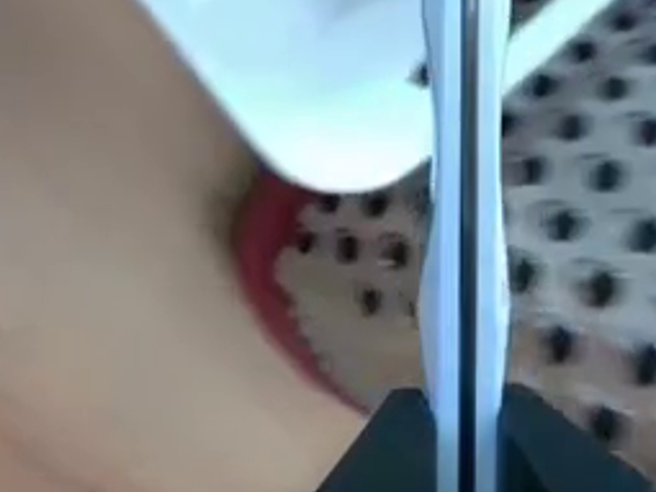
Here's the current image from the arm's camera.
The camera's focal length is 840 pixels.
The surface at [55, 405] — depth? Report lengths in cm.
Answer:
25.3 cm
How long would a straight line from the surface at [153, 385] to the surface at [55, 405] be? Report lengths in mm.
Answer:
29 mm
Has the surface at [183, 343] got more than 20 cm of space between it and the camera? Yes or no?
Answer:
yes
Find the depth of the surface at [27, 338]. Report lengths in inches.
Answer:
9.6 in
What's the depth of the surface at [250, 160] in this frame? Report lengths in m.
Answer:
0.251 m
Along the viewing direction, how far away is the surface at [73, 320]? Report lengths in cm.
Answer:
24.7 cm
